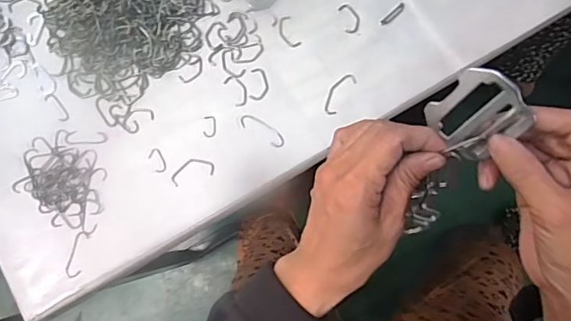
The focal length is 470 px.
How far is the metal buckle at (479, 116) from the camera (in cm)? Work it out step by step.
Edge pixels: (442, 139), (517, 85)
Actual size ≈ 5.5 cm
Size in the image = sqrt((517 - 442)^2 + (139 - 85)^2) = 92 px
Distance from the camera = focal length * actual size / size in the image = 470 * 5.5 / 92 = 28.1 cm
